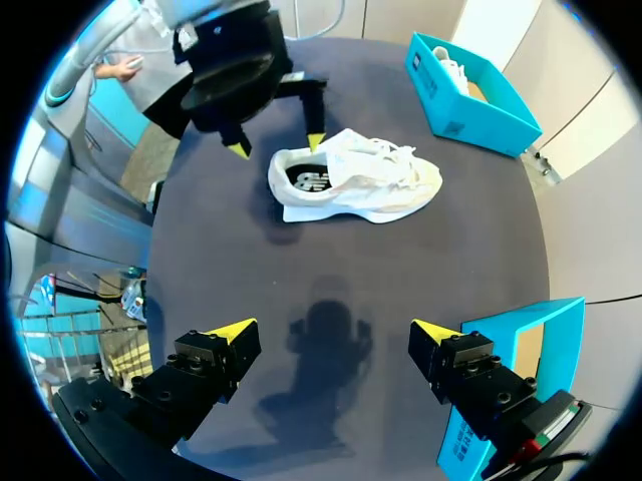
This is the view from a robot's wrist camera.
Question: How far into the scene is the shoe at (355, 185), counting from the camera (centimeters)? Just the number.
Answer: 26.7

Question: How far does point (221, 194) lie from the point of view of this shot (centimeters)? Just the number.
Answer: 36.4

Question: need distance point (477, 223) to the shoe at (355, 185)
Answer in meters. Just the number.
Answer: 0.283

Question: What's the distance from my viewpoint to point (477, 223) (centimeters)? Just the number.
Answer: 35.9

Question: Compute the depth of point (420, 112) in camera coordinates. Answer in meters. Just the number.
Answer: 0.420

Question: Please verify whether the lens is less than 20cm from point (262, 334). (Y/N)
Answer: N

